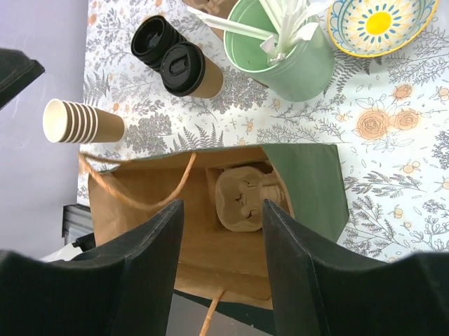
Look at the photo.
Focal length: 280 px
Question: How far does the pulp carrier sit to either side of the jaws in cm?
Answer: right: 3.6

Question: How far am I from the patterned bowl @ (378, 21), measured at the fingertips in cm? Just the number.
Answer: 39.1

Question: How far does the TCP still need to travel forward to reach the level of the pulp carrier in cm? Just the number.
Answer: 18.9

